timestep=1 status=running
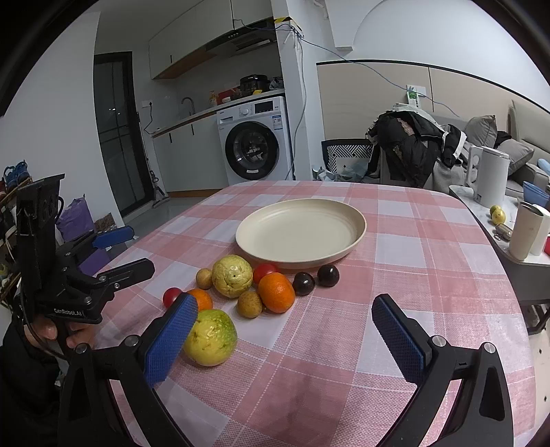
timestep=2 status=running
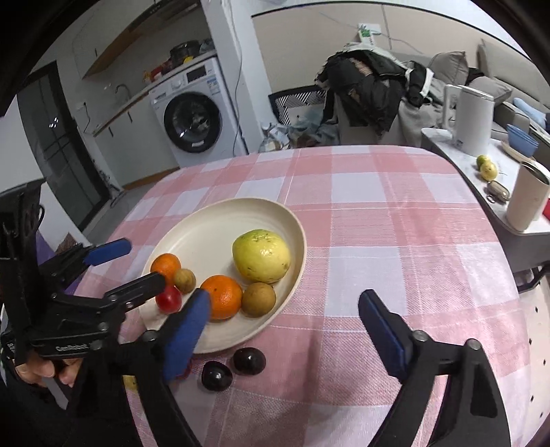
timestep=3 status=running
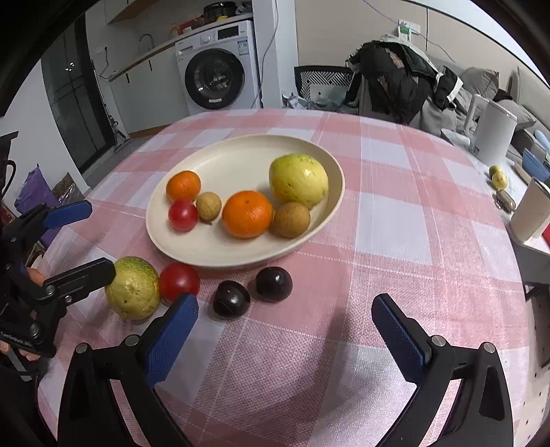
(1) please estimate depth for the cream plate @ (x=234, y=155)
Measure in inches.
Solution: The depth is 11.0 inches.
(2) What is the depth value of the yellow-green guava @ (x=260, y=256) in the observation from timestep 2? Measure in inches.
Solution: Close to 7.3 inches.
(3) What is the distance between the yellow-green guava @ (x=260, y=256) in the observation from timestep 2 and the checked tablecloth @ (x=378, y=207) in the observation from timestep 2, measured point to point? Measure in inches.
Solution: About 7.0 inches apart.
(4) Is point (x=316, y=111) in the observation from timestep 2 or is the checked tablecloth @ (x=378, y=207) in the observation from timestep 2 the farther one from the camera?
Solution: point (x=316, y=111) in the observation from timestep 2
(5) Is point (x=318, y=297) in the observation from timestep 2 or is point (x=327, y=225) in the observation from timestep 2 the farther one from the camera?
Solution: Point (x=327, y=225) in the observation from timestep 2 is the farther one.
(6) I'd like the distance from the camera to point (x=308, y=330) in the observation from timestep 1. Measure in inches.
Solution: Roughly 7.9 inches.
